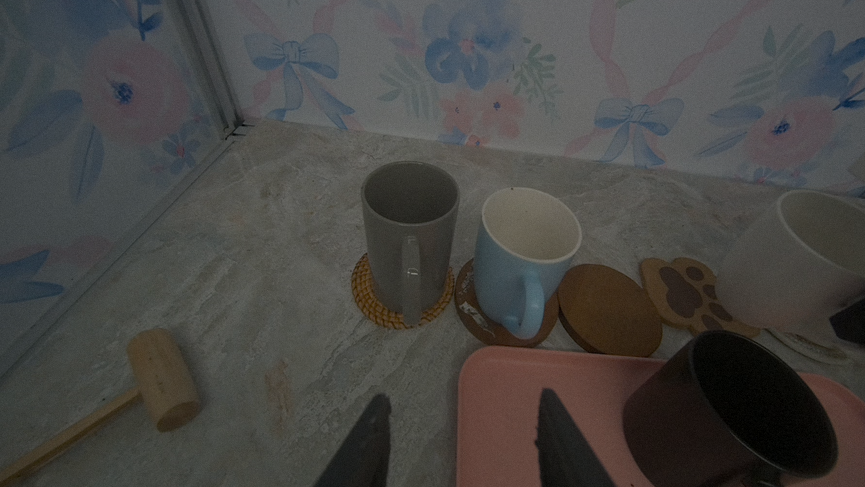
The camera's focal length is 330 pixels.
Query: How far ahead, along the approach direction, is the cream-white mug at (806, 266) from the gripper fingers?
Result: Looks like 5.3 inches.
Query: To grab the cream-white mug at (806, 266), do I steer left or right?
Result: Looks like right.
